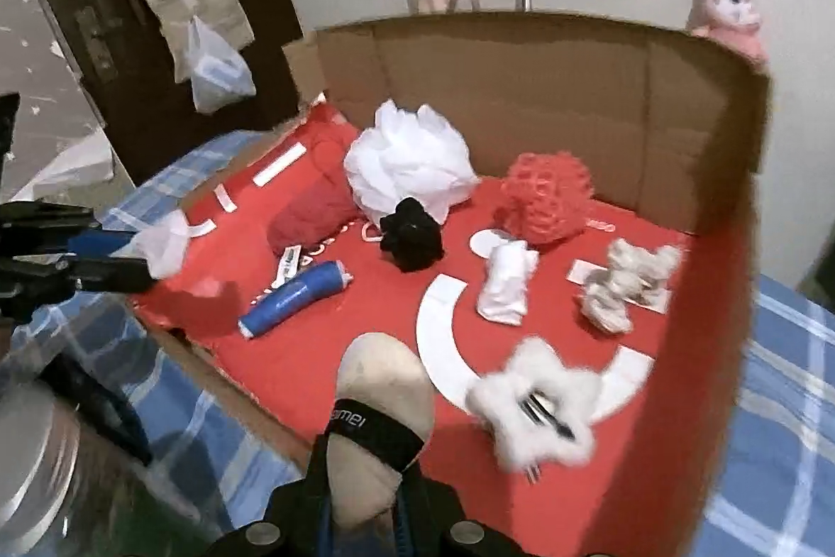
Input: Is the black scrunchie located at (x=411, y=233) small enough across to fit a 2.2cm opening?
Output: no
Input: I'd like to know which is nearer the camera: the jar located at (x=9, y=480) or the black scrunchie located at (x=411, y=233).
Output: The jar, I think.
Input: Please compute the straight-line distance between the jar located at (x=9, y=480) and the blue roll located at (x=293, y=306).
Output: Approximately 20.3cm.
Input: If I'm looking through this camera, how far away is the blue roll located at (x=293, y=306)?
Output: Roughly 27.5cm from the viewpoint.
